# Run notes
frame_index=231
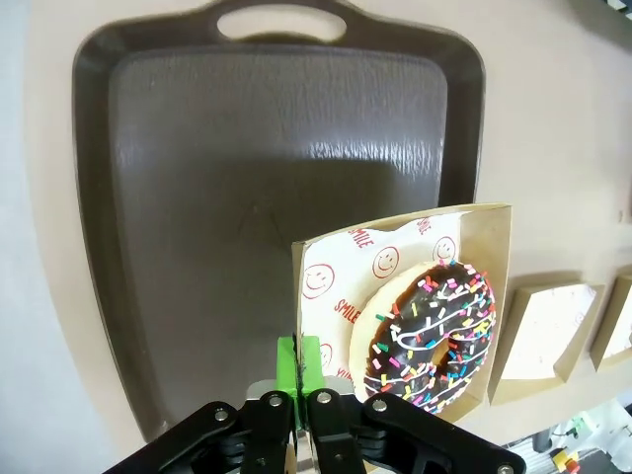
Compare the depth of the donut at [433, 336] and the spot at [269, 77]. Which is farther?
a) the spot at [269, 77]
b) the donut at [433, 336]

a

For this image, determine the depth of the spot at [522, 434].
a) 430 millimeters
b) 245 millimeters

a

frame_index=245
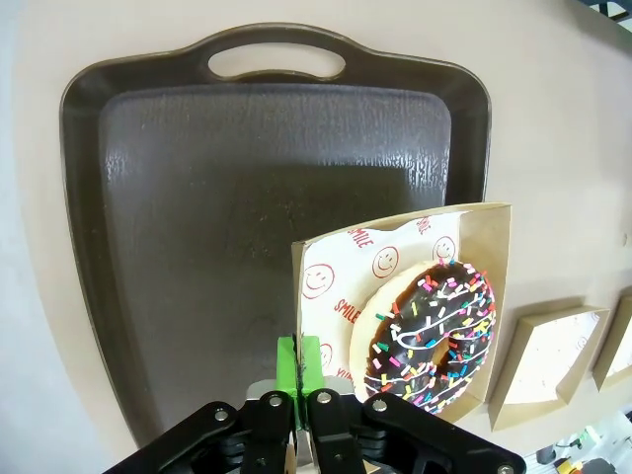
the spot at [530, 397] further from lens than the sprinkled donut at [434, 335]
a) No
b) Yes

b

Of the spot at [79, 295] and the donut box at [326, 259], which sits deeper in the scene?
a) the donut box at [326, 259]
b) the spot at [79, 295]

b

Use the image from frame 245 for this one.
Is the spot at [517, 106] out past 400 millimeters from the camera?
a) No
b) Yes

a

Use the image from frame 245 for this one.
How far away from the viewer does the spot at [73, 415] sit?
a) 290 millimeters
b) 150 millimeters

a

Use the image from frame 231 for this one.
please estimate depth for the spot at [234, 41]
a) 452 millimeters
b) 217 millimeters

b

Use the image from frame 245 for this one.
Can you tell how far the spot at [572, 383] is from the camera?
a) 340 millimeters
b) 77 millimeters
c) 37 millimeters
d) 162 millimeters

a

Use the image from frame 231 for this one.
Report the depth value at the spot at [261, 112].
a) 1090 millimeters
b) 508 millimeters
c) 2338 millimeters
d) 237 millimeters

d

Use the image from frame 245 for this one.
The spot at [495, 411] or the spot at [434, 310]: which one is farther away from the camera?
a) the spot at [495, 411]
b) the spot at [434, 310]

a

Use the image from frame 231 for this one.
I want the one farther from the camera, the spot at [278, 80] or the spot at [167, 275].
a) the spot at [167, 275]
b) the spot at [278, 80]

a

